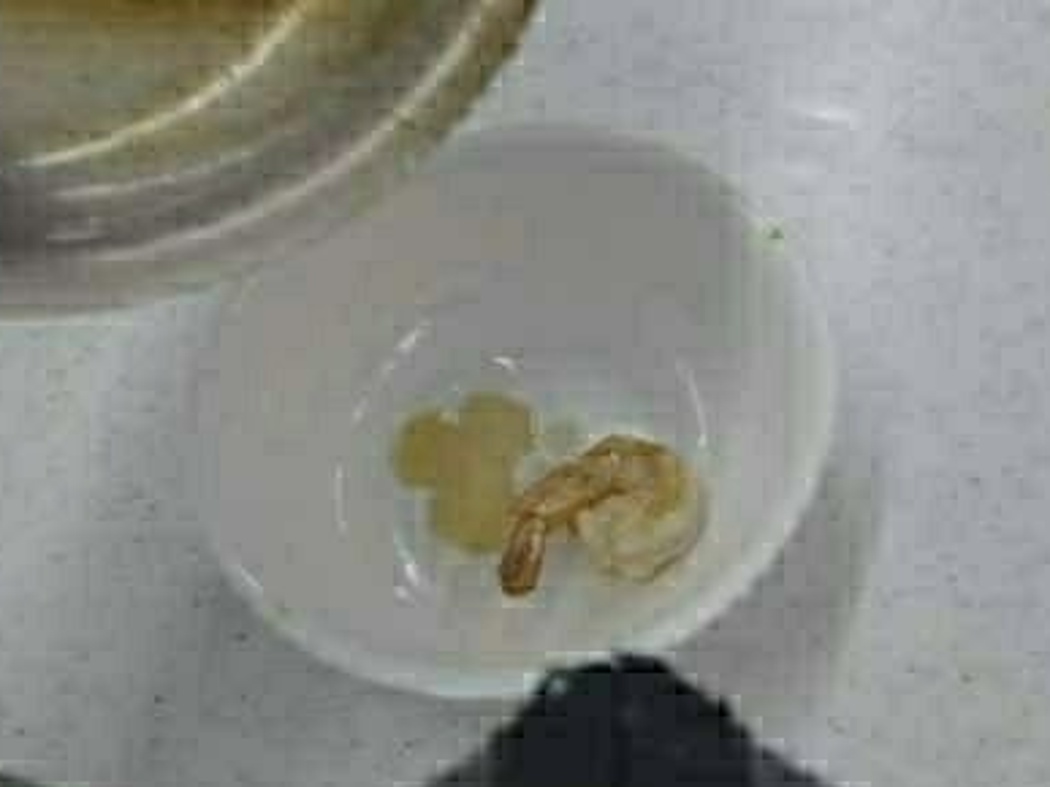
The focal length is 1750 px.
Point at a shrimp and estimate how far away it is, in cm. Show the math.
Position in the image: (625, 495)
Endpoints: (512, 522), (703, 498)
Span in pixels = √((703 - 512)² + (522 - 498)²) = 193 px
True span ≈ 4.3 cm
Distance = focal length × true span / span in pixels = 1750 × 4.3 / 193 = 39.0 cm
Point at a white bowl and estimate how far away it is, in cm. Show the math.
Position in the image: (571, 270)
Endpoints: (253, 605), (784, 248)
Span in pixels = √((784 - 253)² + (605 - 248)²) = 640 px
True span ≈ 13.8 cm
Distance = focal length × true span / span in pixels = 1750 × 13.8 / 640 = 37.7 cm
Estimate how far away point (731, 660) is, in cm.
38.6
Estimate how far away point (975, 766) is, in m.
0.37
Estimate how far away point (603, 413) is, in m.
0.41
